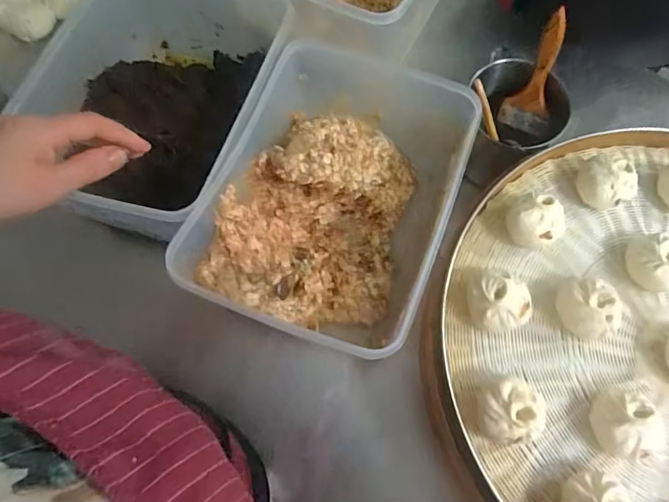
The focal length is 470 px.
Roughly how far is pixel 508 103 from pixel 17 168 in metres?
0.519

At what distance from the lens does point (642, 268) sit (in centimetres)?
44.9

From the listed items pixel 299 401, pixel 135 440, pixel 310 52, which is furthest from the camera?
pixel 299 401

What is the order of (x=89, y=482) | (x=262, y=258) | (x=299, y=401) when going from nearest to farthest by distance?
(x=89, y=482) → (x=262, y=258) → (x=299, y=401)

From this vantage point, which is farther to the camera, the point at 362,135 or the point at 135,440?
the point at 362,135

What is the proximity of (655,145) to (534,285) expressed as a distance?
23.8 centimetres

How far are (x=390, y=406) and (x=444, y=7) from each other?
63.7 cm

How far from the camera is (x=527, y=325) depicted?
457 millimetres

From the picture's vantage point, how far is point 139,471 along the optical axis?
0.231 metres

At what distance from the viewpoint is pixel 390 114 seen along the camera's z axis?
59.6cm

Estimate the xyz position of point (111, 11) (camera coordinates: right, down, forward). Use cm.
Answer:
(-30.2, -32.6, 66.4)

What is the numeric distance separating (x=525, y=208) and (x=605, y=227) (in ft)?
0.366

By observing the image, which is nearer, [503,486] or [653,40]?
[503,486]

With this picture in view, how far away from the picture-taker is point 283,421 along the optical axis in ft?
2.048

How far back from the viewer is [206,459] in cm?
26.2

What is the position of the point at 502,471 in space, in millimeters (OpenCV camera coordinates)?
(156, 204, 420)

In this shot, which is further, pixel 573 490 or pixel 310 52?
pixel 310 52

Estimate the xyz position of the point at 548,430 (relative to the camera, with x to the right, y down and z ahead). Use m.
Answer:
(0.204, 0.171, 0.427)

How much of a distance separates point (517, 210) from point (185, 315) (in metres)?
0.488

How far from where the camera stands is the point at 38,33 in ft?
2.374

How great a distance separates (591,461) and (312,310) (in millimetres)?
310

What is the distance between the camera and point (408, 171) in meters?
0.598

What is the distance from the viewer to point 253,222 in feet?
1.739
